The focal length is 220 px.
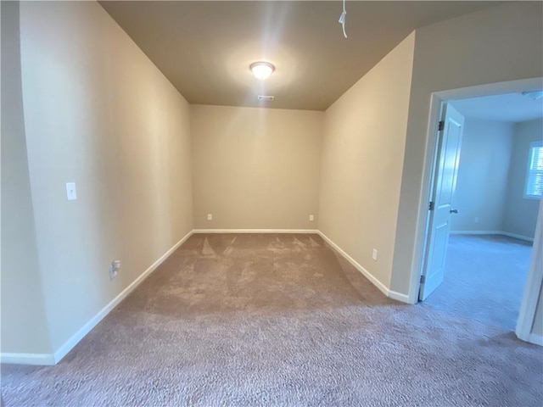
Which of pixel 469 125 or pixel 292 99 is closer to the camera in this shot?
pixel 292 99

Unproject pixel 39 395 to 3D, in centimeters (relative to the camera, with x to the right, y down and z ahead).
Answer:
(-130, 108, 124)

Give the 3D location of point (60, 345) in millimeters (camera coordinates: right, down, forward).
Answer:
(-1430, 964, 1500)

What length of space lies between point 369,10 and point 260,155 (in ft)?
9.99

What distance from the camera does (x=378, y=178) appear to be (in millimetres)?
2596

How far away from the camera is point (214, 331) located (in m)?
1.79

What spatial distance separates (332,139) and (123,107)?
3256mm

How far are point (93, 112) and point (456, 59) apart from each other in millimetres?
3007

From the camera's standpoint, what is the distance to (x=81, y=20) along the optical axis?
160cm

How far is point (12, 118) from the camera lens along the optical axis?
1.23 m

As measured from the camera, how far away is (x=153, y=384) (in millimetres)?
1325

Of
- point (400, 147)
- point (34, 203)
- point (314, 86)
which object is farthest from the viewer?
point (314, 86)

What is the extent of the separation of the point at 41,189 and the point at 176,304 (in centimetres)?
142

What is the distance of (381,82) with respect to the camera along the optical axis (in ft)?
8.32

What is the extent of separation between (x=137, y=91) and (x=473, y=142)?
21.3ft

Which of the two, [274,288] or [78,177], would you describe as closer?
[78,177]

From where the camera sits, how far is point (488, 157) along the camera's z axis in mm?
4961

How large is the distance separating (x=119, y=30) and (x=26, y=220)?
6.04ft

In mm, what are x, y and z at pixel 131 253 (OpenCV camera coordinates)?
(-1483, 524, 2336)

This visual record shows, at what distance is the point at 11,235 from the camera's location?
131 cm

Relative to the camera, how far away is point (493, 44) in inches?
67.1

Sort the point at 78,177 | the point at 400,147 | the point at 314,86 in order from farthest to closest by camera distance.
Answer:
the point at 314,86, the point at 400,147, the point at 78,177

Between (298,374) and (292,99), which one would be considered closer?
(298,374)
